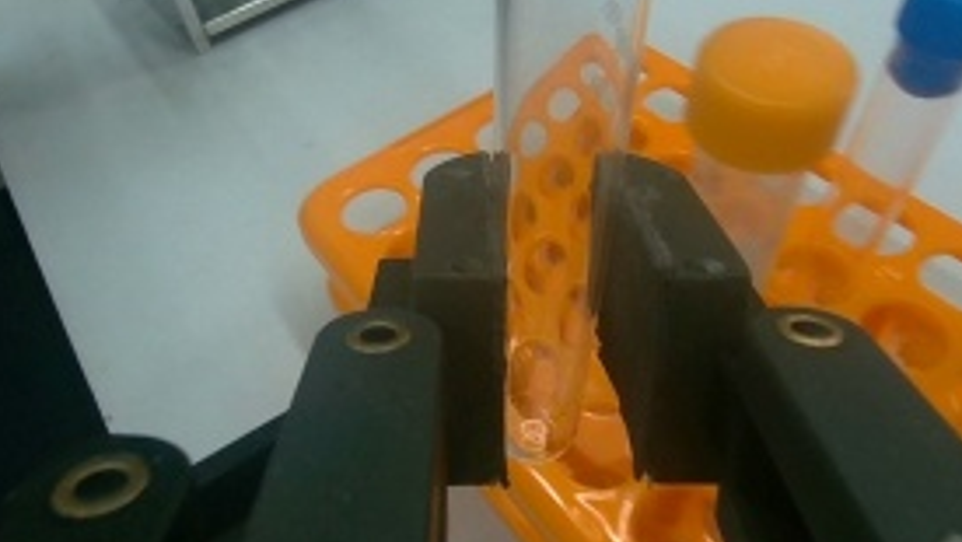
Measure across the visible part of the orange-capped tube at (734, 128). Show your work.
Real size ≈ 1.7 cm
Edge pixels: (691, 106), (810, 166)
Size in pixels = √((810 − 691)² + (166 − 106)²) = 133 px
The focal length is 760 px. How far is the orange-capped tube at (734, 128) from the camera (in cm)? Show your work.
Depth = focal length × real size ÷ size in pixels = 760 × 1.7 ÷ 133 = 9.7 cm
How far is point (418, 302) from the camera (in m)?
0.080
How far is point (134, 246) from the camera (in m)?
0.274
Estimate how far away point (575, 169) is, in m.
0.081
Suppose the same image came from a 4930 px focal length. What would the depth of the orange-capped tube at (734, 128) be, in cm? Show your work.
Depth = focal length × real size ÷ size in pixels = 4930 × 1.7 ÷ 133 = 63.0 cm
